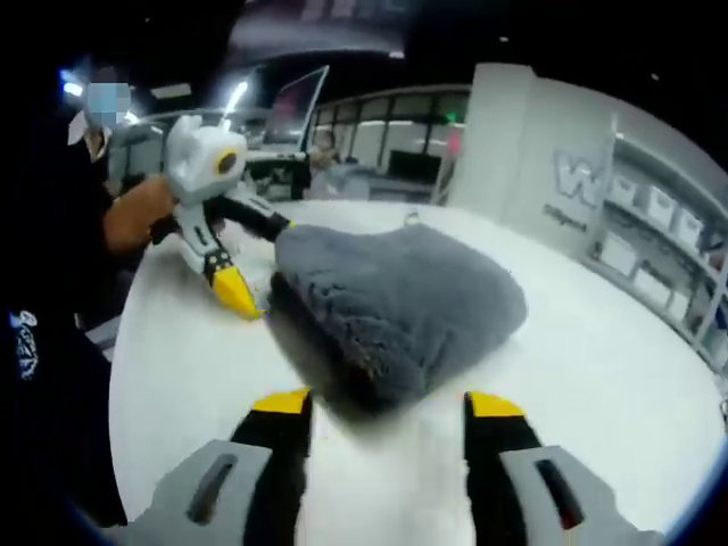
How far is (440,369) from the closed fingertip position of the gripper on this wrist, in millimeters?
25

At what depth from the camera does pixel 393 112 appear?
3.624 meters

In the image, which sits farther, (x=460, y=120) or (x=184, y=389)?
(x=460, y=120)

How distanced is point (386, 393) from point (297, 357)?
0.074 metres

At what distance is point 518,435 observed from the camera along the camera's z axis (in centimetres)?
6.2

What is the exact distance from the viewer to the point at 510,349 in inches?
7.99

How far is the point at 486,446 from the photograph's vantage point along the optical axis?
0.061m

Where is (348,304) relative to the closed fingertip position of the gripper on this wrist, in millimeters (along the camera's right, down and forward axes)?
(-28, -44, 4)

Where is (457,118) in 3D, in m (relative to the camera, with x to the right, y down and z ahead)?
(1.164, -2.455, 2.863)

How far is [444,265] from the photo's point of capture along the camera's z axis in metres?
0.187

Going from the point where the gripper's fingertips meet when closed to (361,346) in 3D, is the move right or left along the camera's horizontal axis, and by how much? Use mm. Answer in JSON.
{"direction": "left", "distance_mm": 21}

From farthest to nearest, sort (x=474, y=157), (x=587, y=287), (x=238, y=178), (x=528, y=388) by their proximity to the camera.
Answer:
1. (x=474, y=157)
2. (x=587, y=287)
3. (x=238, y=178)
4. (x=528, y=388)

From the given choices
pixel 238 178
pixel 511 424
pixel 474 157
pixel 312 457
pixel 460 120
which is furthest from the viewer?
pixel 460 120

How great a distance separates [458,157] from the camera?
2397 millimetres

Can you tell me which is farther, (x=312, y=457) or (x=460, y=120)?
(x=460, y=120)

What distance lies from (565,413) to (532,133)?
286.4 cm

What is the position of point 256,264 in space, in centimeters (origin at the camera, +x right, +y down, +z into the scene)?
(-14.5, -2.2, 25.7)

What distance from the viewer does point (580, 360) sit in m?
0.198

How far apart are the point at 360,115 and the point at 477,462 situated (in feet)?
17.960

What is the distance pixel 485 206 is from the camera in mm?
2370

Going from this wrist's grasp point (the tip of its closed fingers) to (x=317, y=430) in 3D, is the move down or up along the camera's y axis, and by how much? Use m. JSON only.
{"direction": "down", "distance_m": 0.025}

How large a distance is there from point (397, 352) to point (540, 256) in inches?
27.66

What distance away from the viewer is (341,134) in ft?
15.302

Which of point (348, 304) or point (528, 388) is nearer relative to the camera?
point (348, 304)

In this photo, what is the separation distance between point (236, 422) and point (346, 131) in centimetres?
565.8

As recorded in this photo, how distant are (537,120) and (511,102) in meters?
0.343

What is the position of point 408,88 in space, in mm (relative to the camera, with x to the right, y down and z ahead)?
(491, -3305, 3083)
